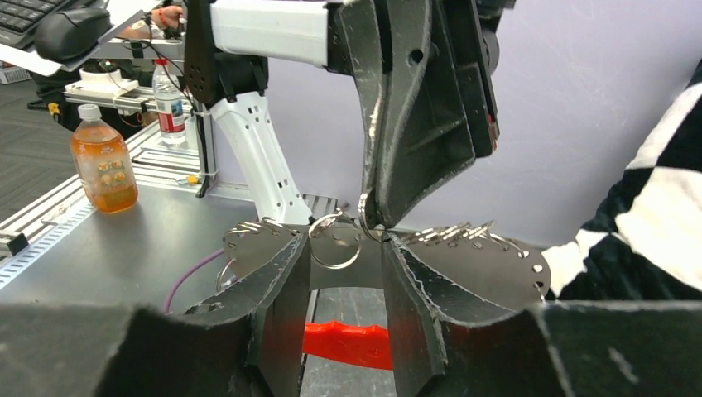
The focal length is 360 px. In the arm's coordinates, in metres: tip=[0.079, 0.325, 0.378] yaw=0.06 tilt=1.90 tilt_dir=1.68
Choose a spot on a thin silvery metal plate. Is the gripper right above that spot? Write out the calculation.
Thin silvery metal plate: pixel (505, 275)
Where the gripper would land: (329, 338)
Gap right in the image ≈ 0.065 m
Gap up in the image ≈ -0.012 m, ignoring height (the point only appears above the landing spot because of the viewpoint)
Image right, in the arm's axes = (cos(yaw), sin(yaw)) = (cos(0.06), sin(0.06)) = (0.998, 0.060)
Image up, in the arm's axes = (-sin(yaw), cos(yaw)) = (-0.060, 0.998)
Move = gap right * image right + gap up * image up = 0.065 * (0.998, 0.060) + (-0.012) * (-0.060, 0.998) = (0.066, -0.008) m
Target = tip + move = (0.079, 0.325) + (0.066, -0.008) = (0.145, 0.317) m
Distance to move = sqrt(0.066^2 + (-0.008)^2) = 0.066 m
Lined up (within 0.02 m)? 0.066 >= 0.02, so no
